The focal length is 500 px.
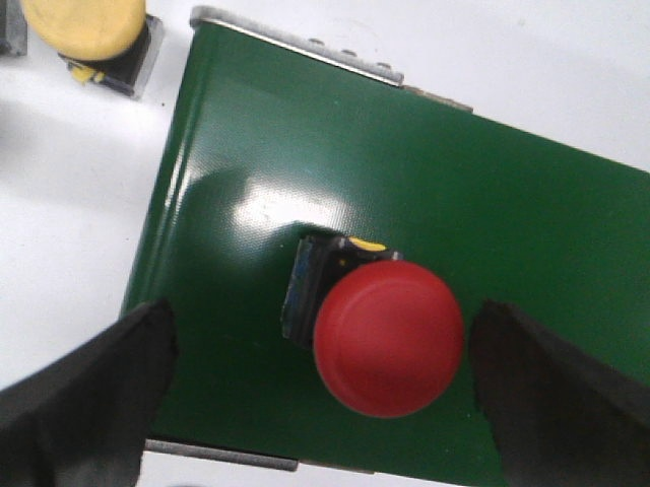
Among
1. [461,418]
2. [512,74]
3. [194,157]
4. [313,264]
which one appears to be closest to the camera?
[313,264]

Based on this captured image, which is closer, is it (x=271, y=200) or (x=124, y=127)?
(x=271, y=200)

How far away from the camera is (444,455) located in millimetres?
208

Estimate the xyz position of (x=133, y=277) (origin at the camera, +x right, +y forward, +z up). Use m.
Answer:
(-0.070, 0.183, -0.021)

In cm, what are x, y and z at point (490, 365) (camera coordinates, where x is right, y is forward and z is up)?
(3.6, 11.1, -3.2)

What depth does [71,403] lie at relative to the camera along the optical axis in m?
0.07

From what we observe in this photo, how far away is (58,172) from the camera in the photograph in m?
0.23

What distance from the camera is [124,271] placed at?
24.1 centimetres

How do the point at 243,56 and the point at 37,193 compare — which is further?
the point at 37,193

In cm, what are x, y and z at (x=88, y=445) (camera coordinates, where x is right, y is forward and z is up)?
(-3.7, 7.8, -3.5)

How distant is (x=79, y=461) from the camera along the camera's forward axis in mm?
76

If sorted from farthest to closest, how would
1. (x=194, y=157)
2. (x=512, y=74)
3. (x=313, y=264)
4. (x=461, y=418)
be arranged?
(x=512, y=74) > (x=461, y=418) > (x=194, y=157) > (x=313, y=264)

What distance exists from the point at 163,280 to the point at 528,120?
21.6cm

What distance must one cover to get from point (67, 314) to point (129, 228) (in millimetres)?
49

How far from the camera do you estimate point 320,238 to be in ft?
0.51

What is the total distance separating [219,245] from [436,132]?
0.10 metres

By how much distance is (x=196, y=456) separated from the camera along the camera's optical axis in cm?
18.5

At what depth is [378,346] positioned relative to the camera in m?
0.12

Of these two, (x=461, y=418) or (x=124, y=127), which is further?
(x=124, y=127)

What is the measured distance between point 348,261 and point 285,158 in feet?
0.19

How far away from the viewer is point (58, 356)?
9.34 inches

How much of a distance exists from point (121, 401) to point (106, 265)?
0.541 feet
